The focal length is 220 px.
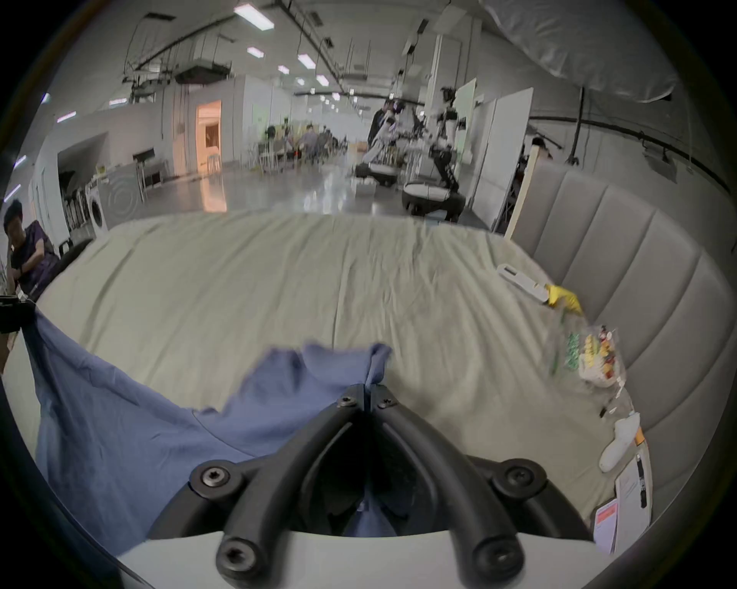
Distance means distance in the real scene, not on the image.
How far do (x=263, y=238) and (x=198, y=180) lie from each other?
5.970 m

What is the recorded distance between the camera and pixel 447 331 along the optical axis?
322mm

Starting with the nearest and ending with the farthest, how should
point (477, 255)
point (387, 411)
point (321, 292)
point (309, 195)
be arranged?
point (387, 411) → point (321, 292) → point (477, 255) → point (309, 195)

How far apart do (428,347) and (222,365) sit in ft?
0.920

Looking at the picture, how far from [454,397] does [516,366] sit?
12.6cm

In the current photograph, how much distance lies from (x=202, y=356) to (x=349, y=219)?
0.541m

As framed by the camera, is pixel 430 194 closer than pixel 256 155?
Yes

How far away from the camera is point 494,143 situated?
200.4cm

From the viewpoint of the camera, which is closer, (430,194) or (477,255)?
(477,255)

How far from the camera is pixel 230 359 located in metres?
0.239

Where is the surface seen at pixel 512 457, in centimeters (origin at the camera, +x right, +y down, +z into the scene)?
(16.8, 19.0, 17.1)

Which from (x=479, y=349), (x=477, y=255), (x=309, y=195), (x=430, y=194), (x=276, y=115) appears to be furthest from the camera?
(x=276, y=115)

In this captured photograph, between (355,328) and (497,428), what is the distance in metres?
0.235

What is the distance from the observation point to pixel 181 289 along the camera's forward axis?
317 millimetres

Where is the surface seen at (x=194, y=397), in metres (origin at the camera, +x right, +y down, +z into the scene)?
(-0.209, 0.122, 0.185)

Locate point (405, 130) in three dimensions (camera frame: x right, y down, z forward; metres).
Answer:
(0.571, -2.575, 2.744)

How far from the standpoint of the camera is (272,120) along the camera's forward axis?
4659 millimetres

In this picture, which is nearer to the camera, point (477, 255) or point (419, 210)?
point (477, 255)

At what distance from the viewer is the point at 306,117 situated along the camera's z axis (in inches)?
187.40

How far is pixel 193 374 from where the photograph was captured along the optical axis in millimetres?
207

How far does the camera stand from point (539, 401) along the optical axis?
8.82 inches

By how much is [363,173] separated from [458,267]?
3316 millimetres

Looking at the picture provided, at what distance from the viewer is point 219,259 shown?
408 millimetres
